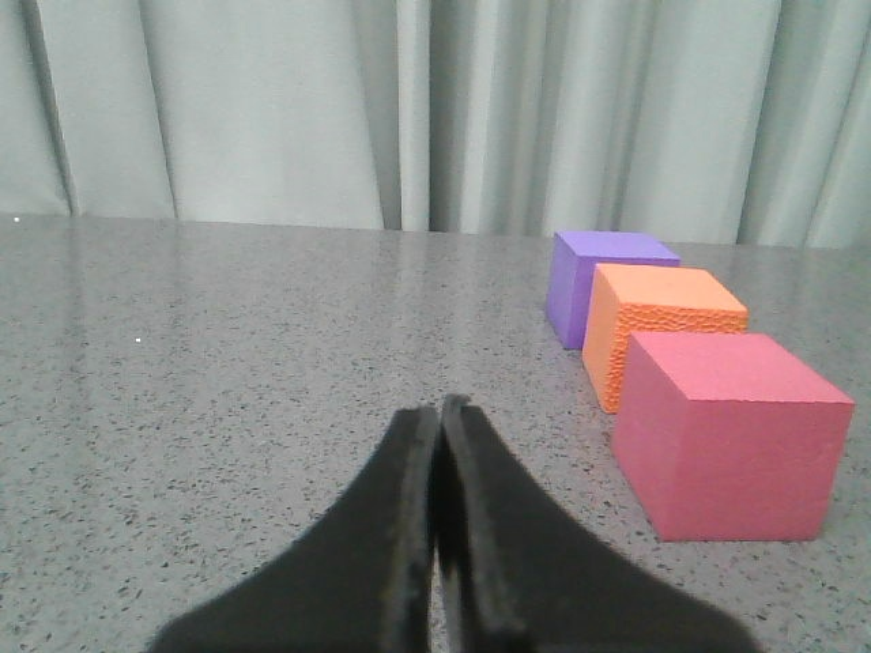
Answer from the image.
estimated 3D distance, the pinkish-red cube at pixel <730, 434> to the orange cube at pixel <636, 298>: 9.7 centimetres
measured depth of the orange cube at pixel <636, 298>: 31.7 centimetres
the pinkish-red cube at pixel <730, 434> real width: 8.7 centimetres
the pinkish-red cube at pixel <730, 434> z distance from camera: 23.2 centimetres
